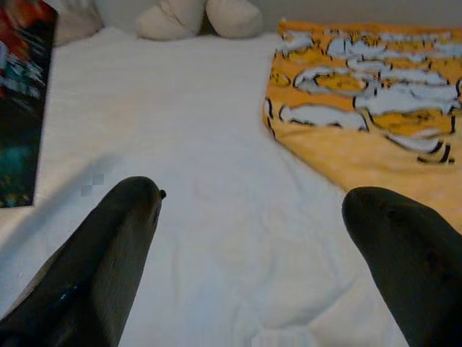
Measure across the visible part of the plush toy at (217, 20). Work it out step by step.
Real size: about 45.9 cm
Edge pixels: (136, 20), (262, 20)
Apparent size = 262 - 136 = 126 px
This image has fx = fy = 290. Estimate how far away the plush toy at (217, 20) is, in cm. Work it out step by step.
Depth = focal length * real size / apparent size = 290 * 45.9 / 126 = 105.6 cm
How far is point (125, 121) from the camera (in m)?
0.517
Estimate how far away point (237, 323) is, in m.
0.233
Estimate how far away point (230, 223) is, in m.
0.309
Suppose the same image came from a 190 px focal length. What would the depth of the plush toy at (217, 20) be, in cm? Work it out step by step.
Depth = focal length * real size / apparent size = 190 * 45.9 / 126 = 69.2 cm
